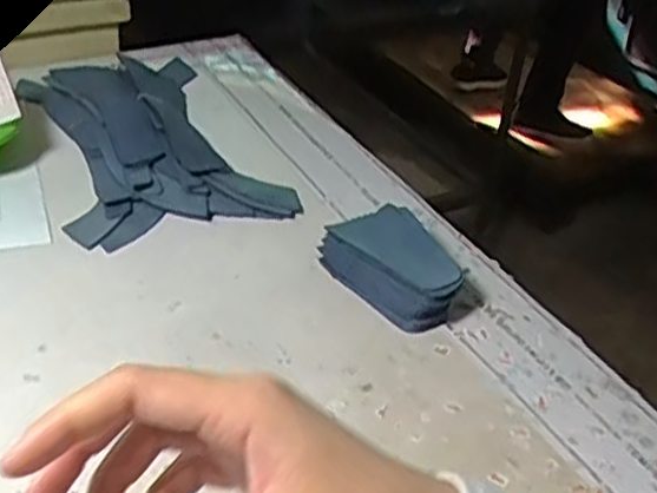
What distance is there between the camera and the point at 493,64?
2623mm

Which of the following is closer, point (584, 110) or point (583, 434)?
point (583, 434)

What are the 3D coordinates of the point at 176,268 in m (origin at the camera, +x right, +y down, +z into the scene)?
(-0.103, 0.015, 0.568)

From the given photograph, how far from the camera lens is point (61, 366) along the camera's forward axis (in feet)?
1.595

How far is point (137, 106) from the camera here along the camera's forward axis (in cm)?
67.0

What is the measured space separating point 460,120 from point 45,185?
2008 mm

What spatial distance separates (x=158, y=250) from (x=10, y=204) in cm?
11.5

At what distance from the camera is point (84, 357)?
495mm

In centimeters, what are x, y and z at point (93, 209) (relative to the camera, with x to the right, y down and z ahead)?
(-16.9, -2.7, 60.9)

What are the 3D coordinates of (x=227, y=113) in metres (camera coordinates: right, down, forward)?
(-0.088, -0.115, 0.731)

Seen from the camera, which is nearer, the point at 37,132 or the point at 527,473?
the point at 527,473

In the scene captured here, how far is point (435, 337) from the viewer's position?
522 mm

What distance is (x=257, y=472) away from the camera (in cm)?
25.5

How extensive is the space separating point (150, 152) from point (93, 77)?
0.103 m

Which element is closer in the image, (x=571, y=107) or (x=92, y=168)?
(x=92, y=168)

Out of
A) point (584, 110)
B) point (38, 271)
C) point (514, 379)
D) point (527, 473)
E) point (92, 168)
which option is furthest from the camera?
point (584, 110)

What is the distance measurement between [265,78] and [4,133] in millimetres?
255

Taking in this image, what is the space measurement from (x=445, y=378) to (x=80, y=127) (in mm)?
364

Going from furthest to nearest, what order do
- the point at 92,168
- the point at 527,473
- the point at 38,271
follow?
the point at 92,168 > the point at 38,271 > the point at 527,473

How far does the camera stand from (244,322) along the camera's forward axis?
1.728 feet

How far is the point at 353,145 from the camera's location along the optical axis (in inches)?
27.39

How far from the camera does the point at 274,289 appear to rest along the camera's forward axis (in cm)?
55.4

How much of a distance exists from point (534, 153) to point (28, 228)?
1899mm
